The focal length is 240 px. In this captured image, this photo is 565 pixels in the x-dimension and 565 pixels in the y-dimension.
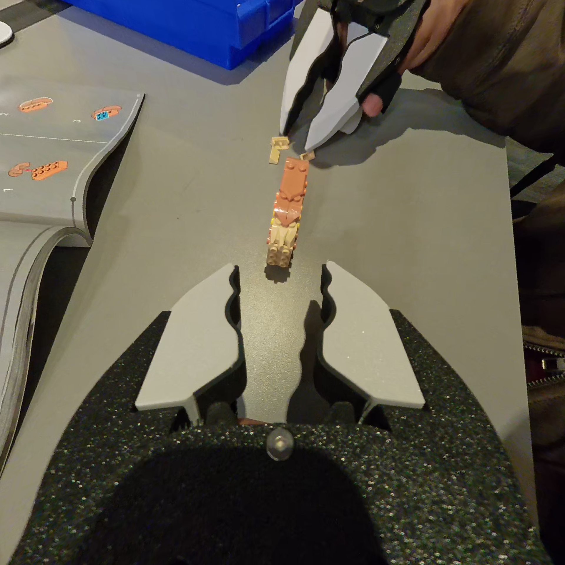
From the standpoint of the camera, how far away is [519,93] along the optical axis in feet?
0.808

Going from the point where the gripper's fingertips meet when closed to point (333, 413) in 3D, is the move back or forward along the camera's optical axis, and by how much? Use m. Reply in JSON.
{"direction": "back", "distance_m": 0.086}

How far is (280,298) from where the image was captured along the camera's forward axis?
0.171 meters

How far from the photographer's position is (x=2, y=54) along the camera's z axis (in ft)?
0.805

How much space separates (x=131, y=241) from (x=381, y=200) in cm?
21.6

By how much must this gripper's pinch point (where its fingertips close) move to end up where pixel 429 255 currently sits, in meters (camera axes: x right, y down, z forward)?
(0.127, -0.014, 0.059)

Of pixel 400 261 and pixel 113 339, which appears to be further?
pixel 400 261

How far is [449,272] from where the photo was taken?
0.198m

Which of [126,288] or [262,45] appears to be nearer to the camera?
[126,288]

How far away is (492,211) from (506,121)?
0.130 m

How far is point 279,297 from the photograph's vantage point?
0.560 feet

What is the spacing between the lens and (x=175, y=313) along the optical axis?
90 millimetres

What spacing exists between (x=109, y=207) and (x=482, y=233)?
32.4cm

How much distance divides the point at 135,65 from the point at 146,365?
353 mm

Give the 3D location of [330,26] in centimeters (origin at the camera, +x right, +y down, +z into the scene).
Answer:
(3.9, -20.9, 19.4)

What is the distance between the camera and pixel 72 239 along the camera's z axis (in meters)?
0.159

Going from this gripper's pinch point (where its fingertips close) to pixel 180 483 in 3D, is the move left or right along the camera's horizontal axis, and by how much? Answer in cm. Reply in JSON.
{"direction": "left", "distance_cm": 1.8}

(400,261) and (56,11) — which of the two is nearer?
(400,261)

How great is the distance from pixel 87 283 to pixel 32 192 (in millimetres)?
71

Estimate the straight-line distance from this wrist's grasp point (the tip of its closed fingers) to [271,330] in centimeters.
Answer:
4.5

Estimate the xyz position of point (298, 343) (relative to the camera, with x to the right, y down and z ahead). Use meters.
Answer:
(0.011, 0.041, 0.159)

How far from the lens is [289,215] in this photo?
0.148 meters

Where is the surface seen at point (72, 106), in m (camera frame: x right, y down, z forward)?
(-0.197, -0.165, 0.222)

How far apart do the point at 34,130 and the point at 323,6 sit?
0.849ft

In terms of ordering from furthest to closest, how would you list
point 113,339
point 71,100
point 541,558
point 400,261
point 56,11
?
point 56,11, point 71,100, point 400,261, point 113,339, point 541,558

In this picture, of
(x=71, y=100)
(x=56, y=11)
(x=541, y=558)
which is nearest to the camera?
(x=541, y=558)

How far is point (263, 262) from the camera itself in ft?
0.596
